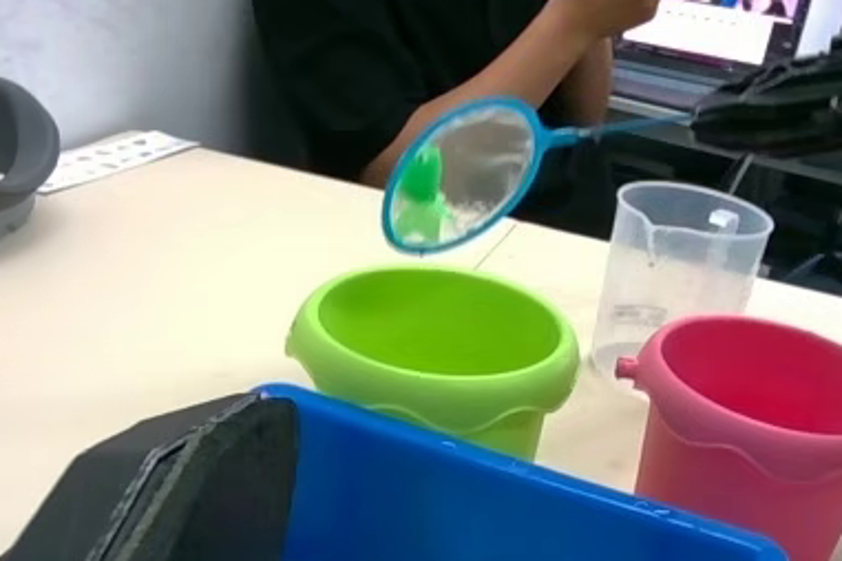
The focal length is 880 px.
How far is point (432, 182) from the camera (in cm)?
40.5
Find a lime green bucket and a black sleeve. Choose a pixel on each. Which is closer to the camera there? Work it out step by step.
Lime green bucket: at (460, 354), depth ≈ 44.1 cm
Black sleeve: at (337, 56), depth ≈ 89.5 cm
Depths: 44.1 < 89.5
Closer to the camera: lime green bucket
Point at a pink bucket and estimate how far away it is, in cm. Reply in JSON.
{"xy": [754, 445], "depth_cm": 32.9}
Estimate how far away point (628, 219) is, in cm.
50.9
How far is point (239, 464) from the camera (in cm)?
7.7
